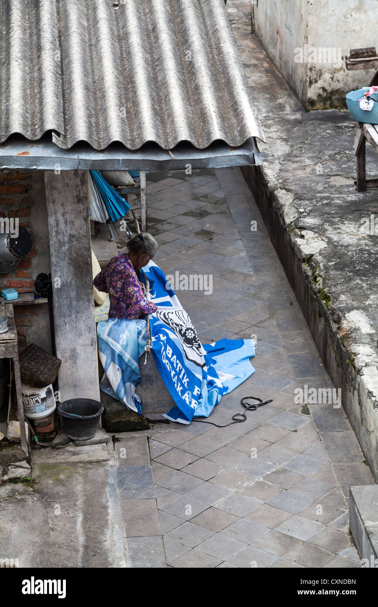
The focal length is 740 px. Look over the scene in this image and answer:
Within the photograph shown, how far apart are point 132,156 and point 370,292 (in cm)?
340

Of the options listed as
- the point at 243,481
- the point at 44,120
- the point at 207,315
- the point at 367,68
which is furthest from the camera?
the point at 367,68

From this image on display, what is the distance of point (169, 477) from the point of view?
586 cm

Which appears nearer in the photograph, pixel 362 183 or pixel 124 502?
pixel 124 502

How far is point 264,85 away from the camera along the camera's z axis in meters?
13.8

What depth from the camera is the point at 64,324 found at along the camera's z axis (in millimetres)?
6012

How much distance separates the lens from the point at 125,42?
5.66 metres

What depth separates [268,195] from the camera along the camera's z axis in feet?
33.0

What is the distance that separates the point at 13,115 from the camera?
4.80 metres

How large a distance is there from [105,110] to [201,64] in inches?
36.1

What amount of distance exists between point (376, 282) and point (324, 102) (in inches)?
228

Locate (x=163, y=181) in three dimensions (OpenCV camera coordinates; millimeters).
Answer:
(-414, -1984, 11930)

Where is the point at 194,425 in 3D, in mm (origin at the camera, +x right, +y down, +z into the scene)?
(49, 1087, 6562)

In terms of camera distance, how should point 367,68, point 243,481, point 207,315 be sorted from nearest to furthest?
point 243,481 → point 207,315 → point 367,68

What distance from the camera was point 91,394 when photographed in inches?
247

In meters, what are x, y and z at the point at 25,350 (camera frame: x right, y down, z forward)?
(-1.33, 0.38, 5.98)

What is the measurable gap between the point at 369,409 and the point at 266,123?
7377 mm

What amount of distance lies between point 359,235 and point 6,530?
5.18 meters

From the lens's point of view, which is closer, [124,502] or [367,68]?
[124,502]

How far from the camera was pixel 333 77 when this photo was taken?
39.7 feet

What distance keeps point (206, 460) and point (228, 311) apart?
2623 mm

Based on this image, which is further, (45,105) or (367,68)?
(367,68)

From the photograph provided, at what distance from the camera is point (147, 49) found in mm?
5621
